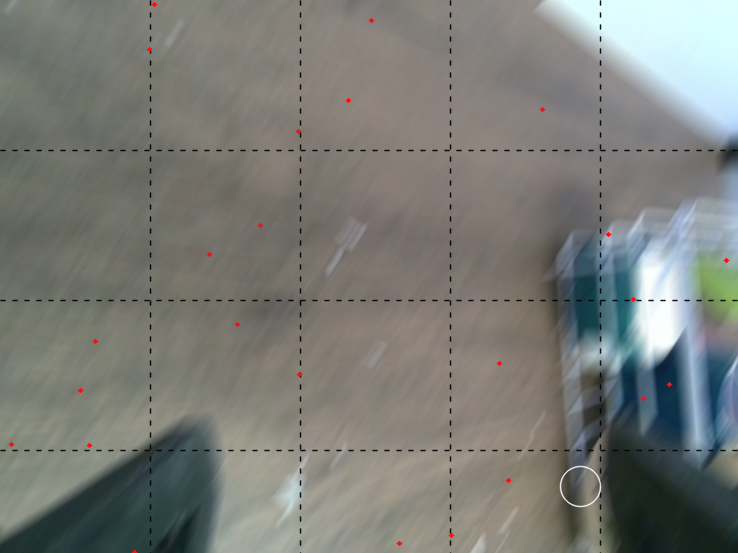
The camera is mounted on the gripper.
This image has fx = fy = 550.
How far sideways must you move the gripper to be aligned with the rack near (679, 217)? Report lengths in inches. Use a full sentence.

The side-to-side move that centers the gripper on the rack near (679, 217) is 7.4 in right.

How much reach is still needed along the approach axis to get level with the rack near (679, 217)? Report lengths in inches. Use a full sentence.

The gripper's remaining advance to be level with the rack near (679, 217) is 10.9 in.

